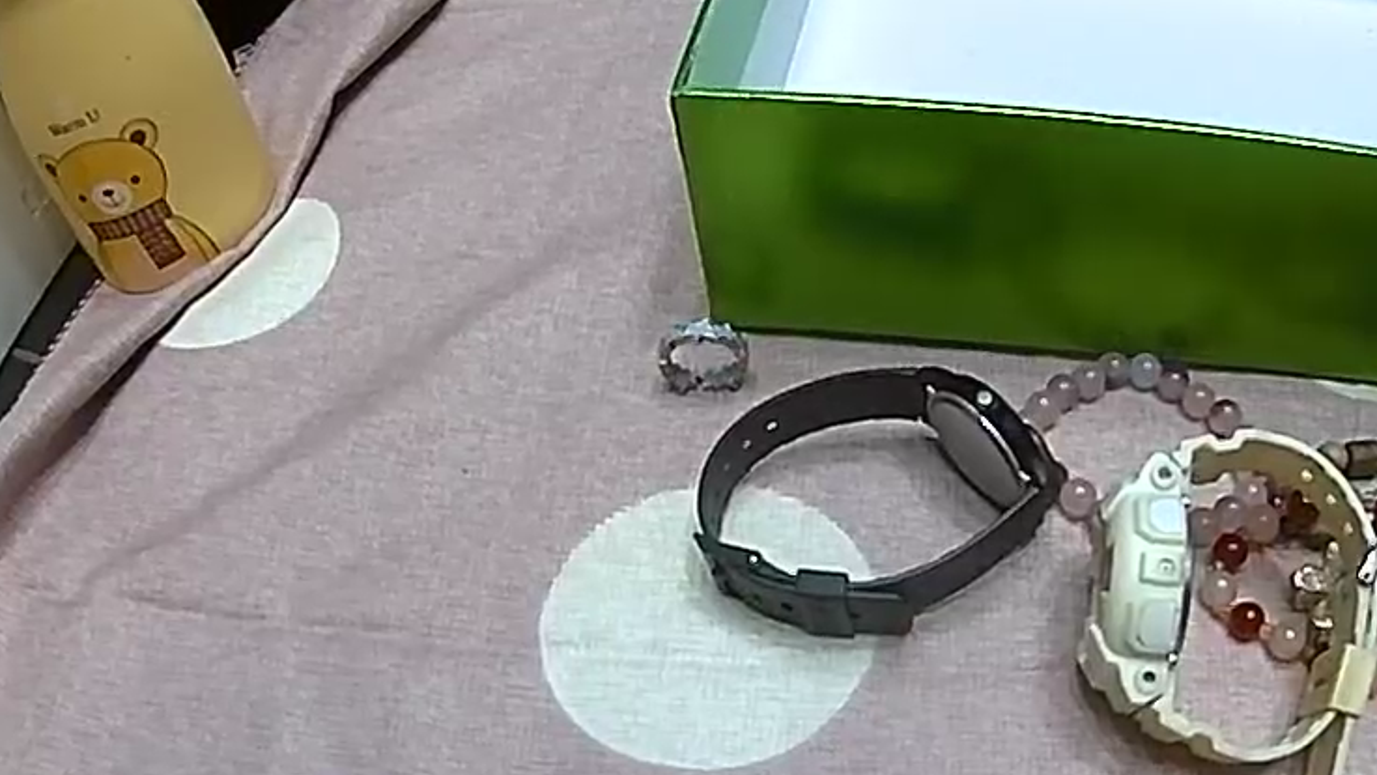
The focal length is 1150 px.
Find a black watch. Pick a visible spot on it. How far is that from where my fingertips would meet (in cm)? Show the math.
Where the fingertips would meet: at (824, 761), depth ≈ 13.1 cm
Black watch: at (996, 452), depth ≈ 23.7 cm
Forward = object depth − fingertip depth = 23.7 − 13.1 = 10.6 cm
Right of the fingertips ≈ 3.6 cm
Down from the fingertips ≈ -3.7 cm
Distance = √(forward² + right² + down²) = √(10.6² + 3.6² + (-3.7)²) = 11.8 cm
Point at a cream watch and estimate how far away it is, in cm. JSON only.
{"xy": [1131, 647], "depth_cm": 20.0}
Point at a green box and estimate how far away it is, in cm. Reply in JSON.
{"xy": [1049, 66], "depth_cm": 34.8}
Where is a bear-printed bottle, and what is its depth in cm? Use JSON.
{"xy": [114, 83], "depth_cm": 26.3}
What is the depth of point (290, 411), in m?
0.280
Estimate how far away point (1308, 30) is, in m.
0.362
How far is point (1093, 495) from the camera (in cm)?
25.2
